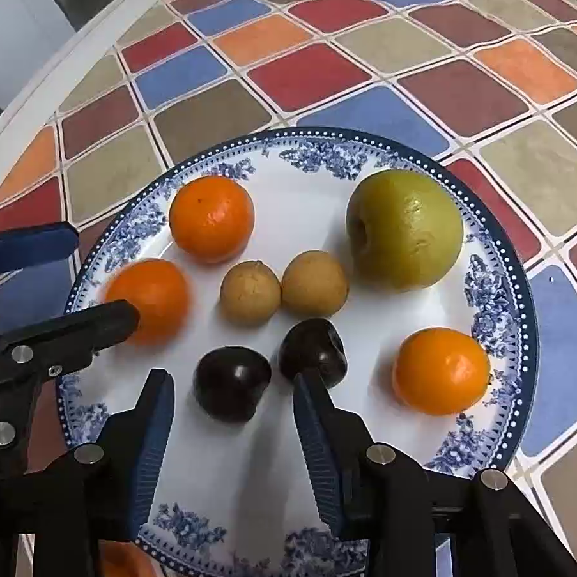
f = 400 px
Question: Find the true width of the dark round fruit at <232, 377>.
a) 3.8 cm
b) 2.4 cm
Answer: b

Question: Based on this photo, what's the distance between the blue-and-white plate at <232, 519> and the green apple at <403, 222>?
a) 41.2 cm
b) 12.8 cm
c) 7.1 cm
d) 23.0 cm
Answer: b

